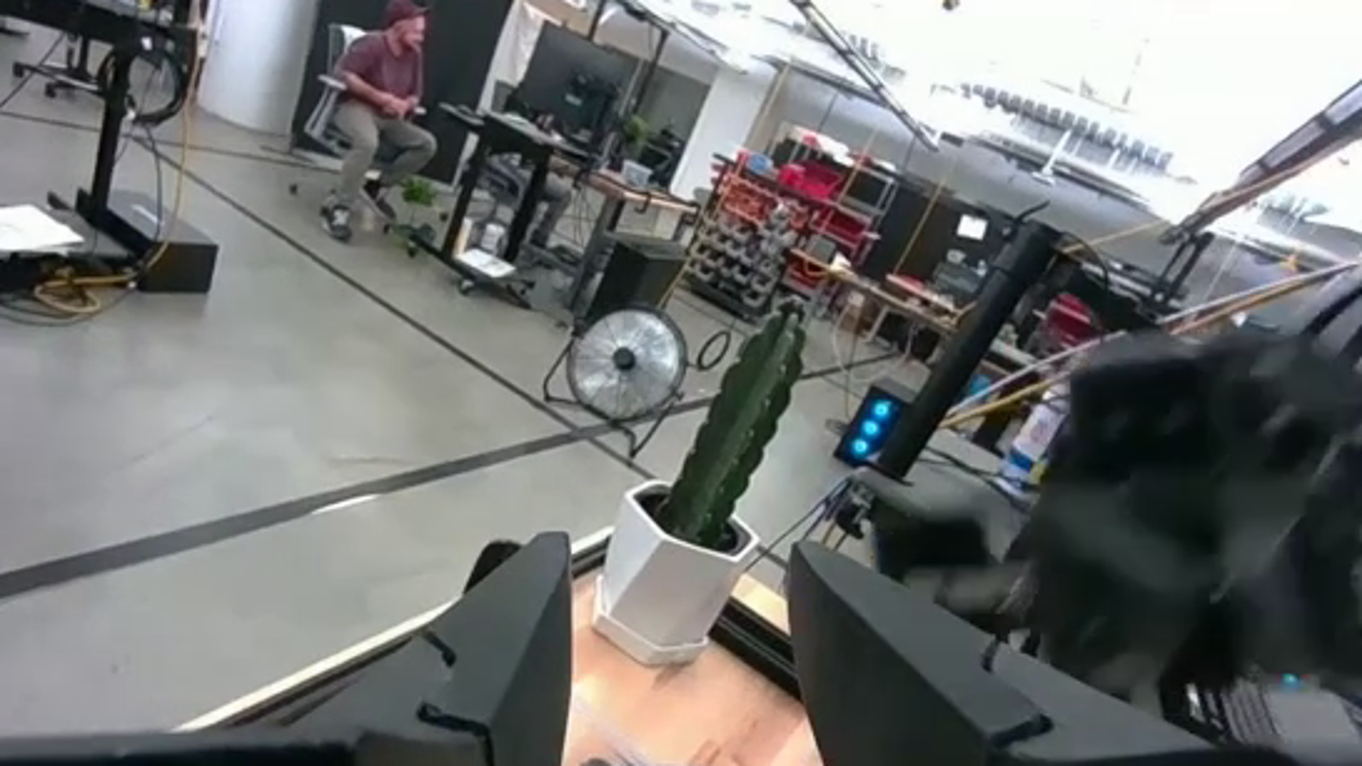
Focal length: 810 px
From the camera, how far is the round fan? Use metres. Just the number.
=> 3.66
I need the width of the round fan. Use metres. Just the number.
=> 0.57
